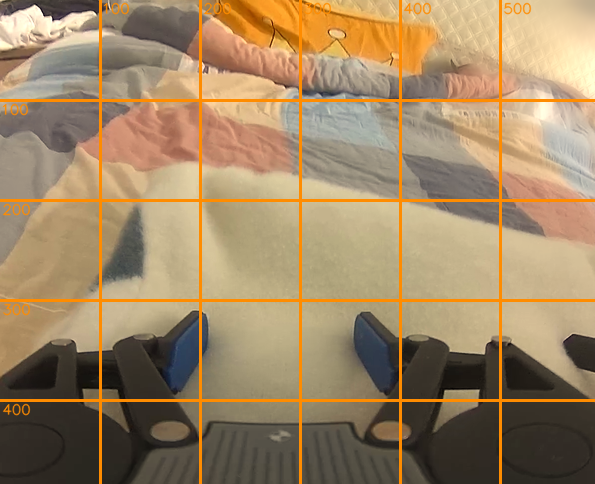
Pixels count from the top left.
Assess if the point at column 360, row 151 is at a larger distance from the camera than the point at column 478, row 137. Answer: no
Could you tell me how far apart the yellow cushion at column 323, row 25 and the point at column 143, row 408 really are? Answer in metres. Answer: The vector from the yellow cushion at column 323, row 25 to the point at column 143, row 408 has a length of 1.052m.
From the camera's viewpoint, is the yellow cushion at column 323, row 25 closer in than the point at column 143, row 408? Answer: no
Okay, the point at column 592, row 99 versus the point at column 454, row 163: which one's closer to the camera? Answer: Comparing how far the point at column 592, row 99 and the point at column 454, row 163 are from the camera, the nearer is the point at column 454, row 163.
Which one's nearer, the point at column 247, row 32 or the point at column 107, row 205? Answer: Looking at the point at column 247, row 32 and the point at column 107, row 205, what sits nearer the lens is the point at column 107, row 205.
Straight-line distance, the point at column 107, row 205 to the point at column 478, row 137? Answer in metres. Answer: The point at column 107, row 205 and the point at column 478, row 137 sit about 0.660m from each other.
